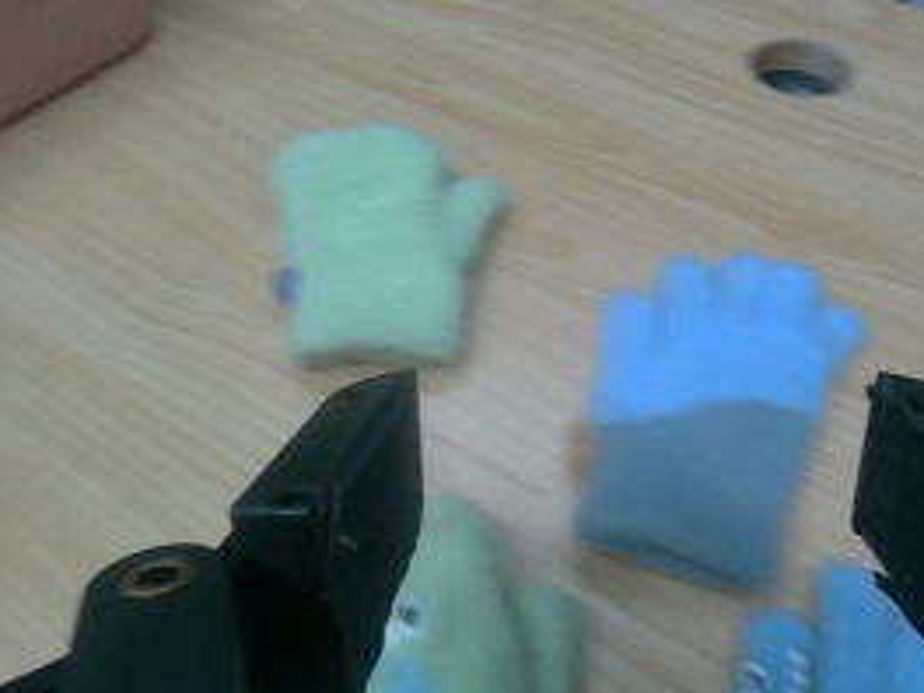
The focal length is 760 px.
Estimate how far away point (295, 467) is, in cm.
7.5
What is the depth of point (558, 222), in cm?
30.8
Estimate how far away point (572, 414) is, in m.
0.254
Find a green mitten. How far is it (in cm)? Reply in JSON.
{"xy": [383, 222], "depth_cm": 27.6}
